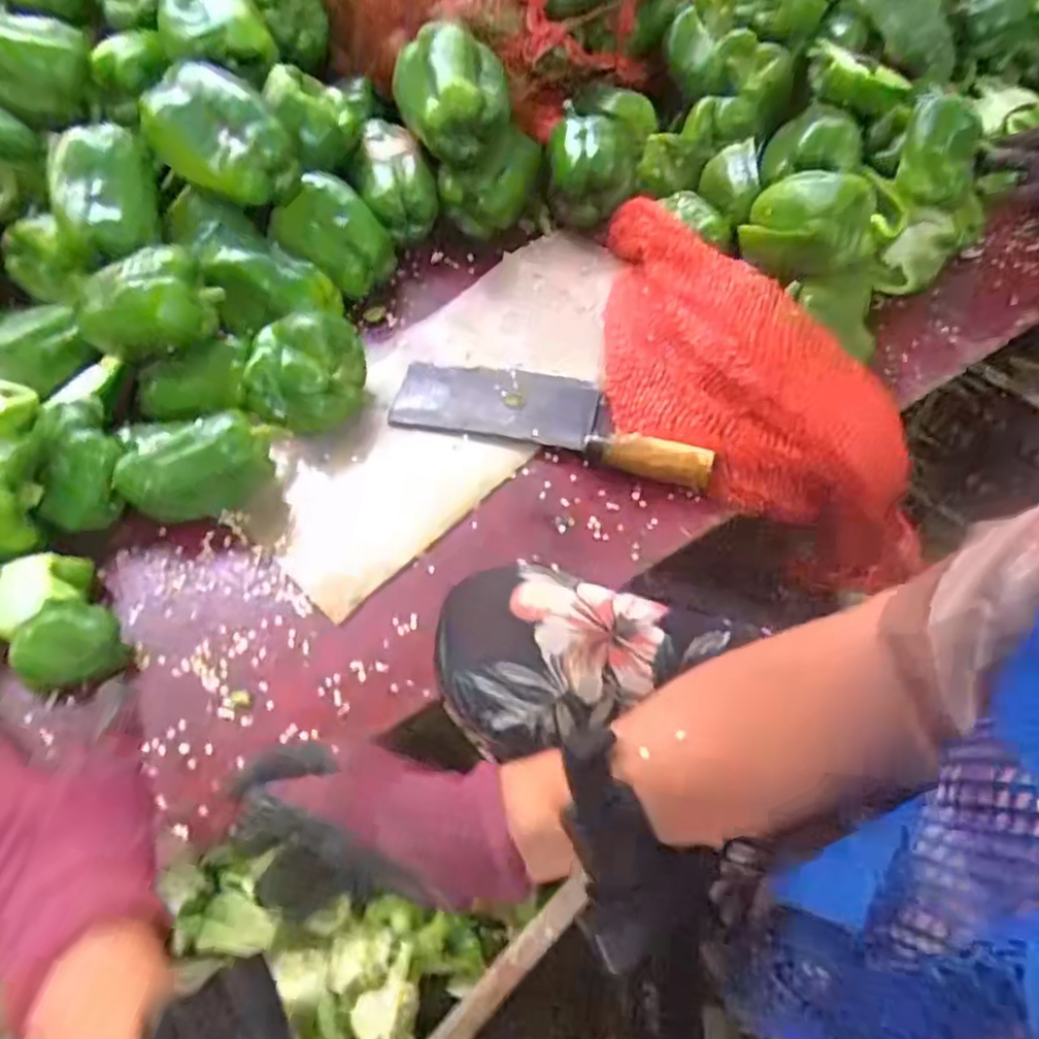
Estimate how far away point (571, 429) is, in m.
0.570
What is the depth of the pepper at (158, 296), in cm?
55.5
